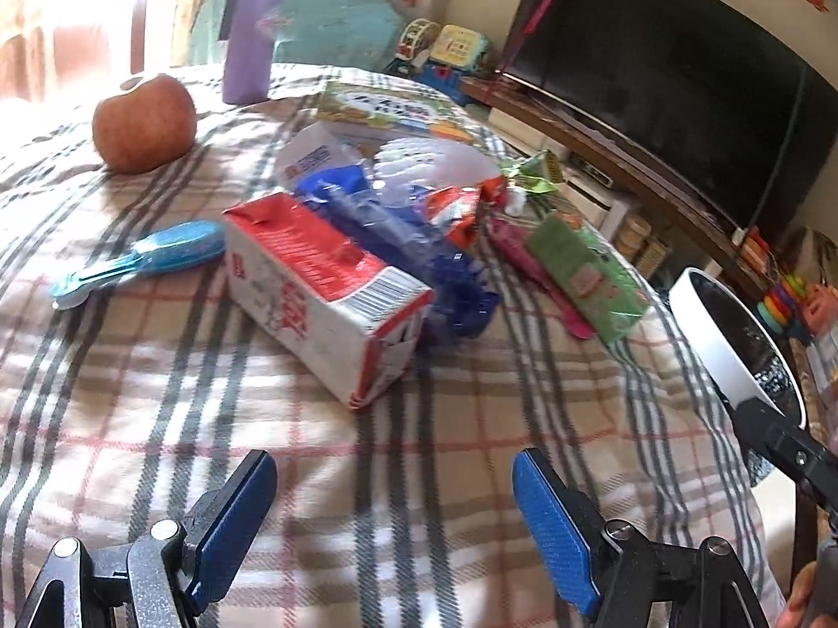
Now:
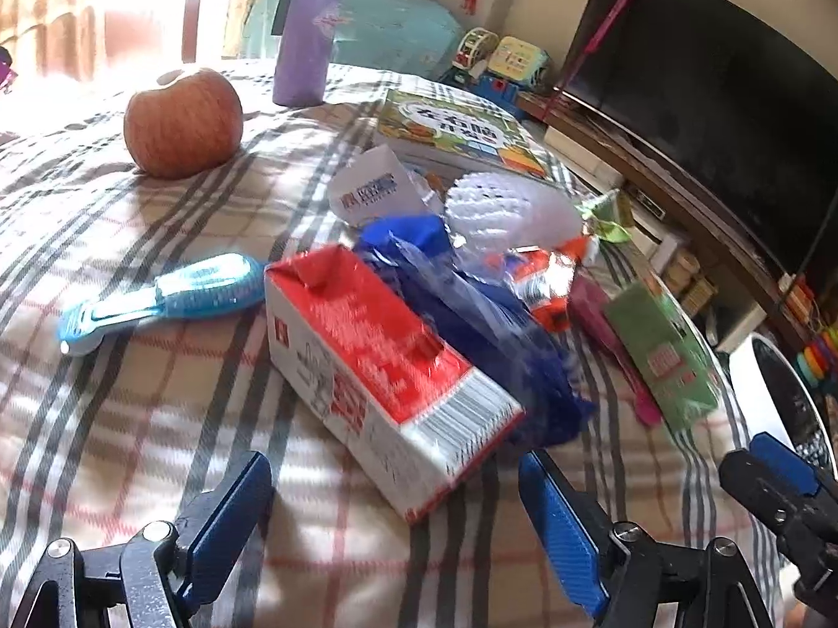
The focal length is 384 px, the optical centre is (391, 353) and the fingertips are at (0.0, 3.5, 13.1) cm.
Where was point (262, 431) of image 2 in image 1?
[226, 352]
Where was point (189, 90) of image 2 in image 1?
[150, 93]
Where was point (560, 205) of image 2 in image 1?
[474, 157]
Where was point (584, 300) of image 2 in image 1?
[507, 238]
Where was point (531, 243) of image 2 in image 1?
[445, 186]
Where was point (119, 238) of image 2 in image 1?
[95, 222]
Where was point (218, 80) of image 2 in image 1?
[174, 84]
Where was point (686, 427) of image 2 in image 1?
[618, 336]
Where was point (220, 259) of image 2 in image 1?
[186, 224]
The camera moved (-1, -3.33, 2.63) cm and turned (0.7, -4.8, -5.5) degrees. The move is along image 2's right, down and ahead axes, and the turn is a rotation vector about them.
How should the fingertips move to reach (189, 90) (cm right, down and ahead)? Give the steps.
In image 1: (150, 93)
Lens distortion: too large to triangulate
Depth ≈ 18.6 cm
Right of the camera ≈ -13.6 cm
Down from the camera ≈ -17.7 cm
Offset = (right, down, depth) - fingertips = (-13.6, -17.7, 18.6) - (0.0, 3.5, 13.1) = (-13.6, -21.2, 5.5) cm
Between the fingers? no
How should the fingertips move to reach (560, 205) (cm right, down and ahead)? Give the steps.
In image 1: (474, 157)
Lens distortion: too large to triangulate
Depth ≈ 18.3 cm
Right of the camera ≈ 9.3 cm
Down from the camera ≈ -8.0 cm
Offset = (right, down, depth) - fingertips = (9.3, -8.0, 18.3) - (0.0, 3.5, 13.1) = (9.3, -11.5, 5.2) cm
Between the fingers? no
